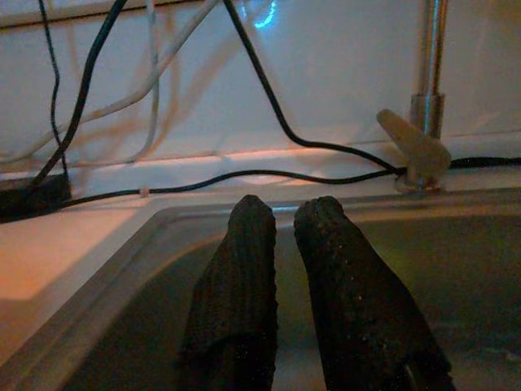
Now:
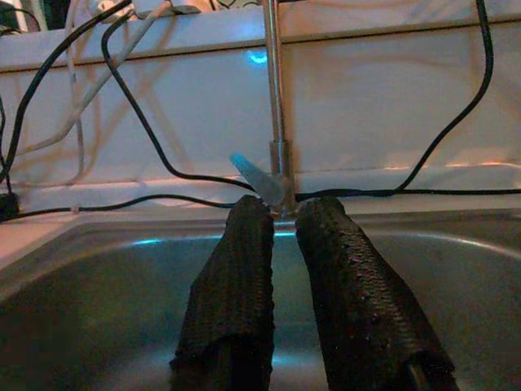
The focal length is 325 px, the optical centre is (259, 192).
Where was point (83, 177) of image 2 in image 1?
[150, 153]
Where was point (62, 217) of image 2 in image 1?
[129, 201]
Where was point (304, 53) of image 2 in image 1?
out of view
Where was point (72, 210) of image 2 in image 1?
[140, 193]
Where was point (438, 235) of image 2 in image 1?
out of view
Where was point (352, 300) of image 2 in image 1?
on the gripper
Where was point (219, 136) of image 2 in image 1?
[326, 96]
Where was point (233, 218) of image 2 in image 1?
on the gripper
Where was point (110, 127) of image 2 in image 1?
[187, 88]
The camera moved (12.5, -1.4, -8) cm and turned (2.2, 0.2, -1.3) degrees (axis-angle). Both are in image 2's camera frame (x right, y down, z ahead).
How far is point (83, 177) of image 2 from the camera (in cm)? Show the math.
Same point in image 1: (150, 153)
Lens distortion: small
Corrected for the turn = (150, 153) rotated by (-2.2, -0.2, 1.3) degrees = (150, 163)
Disparity in x = 150 − 83 = 67 px
Pixels from centre = 150 − 259 = -109 px
Depth = (focal length × move right − pixels from centre × move ahead) ÷ disparity = (325 × 12.5 − (-109) × (-8)) ÷ 67 = (4062.5 − 872) ÷ 67 = 3190.5 ÷ 67 = 47.6 cm
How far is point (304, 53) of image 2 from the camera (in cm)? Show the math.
Same point in image 1: out of view, so can't triangulate
Estimated depth ≈ 37.3 cm
